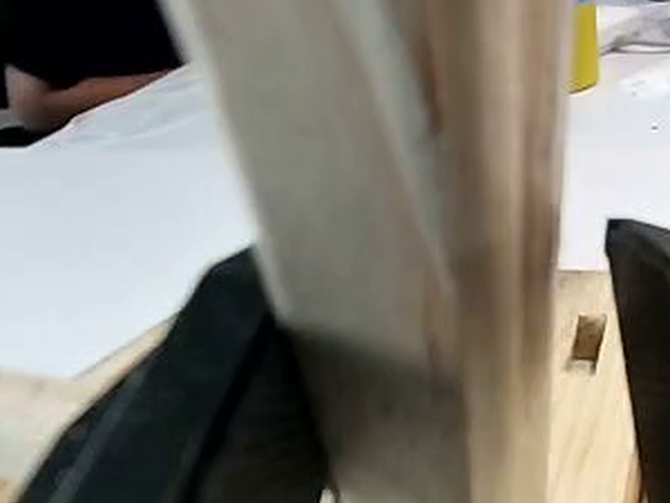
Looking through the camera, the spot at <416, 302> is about 2.4 in away.
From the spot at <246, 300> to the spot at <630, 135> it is 15.0 in.
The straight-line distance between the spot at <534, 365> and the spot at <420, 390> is 0.8 in.
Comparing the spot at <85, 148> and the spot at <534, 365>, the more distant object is the spot at <85, 148>.
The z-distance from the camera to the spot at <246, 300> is 2.8 in.
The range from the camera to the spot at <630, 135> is 15.4 in.
